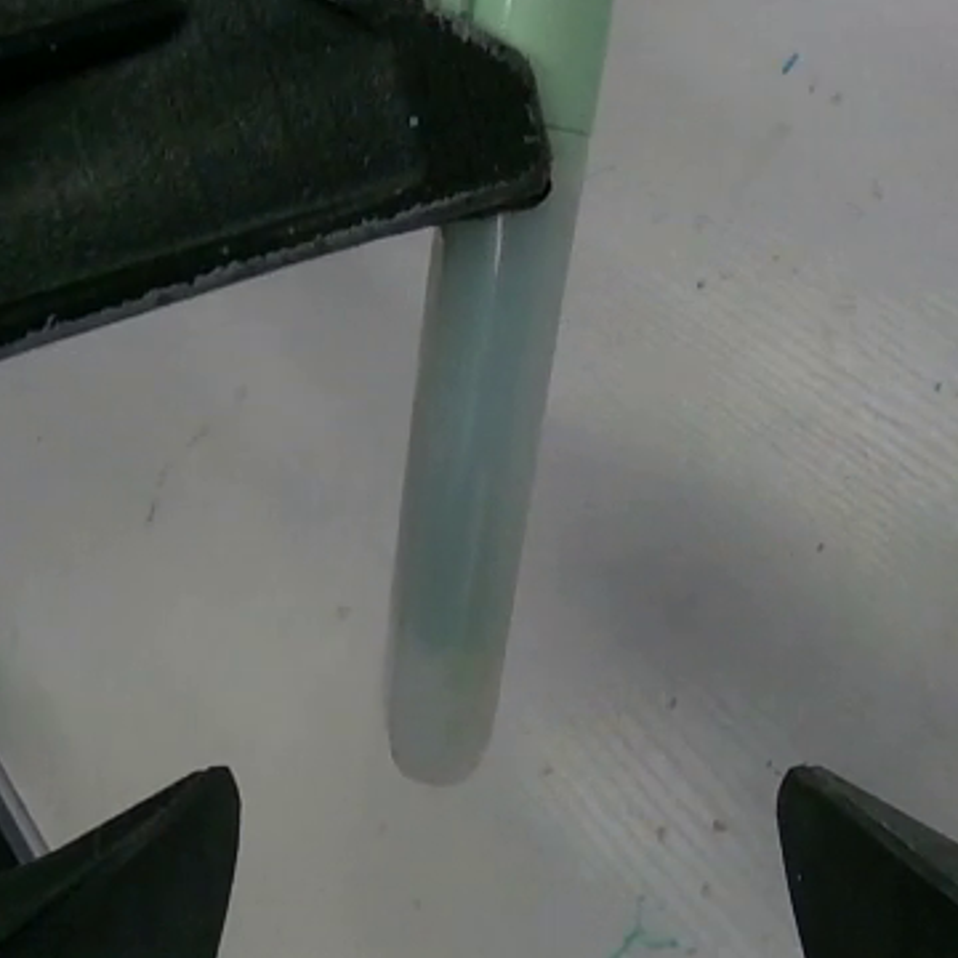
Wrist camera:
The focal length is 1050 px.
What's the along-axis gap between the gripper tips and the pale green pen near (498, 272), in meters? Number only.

0.016

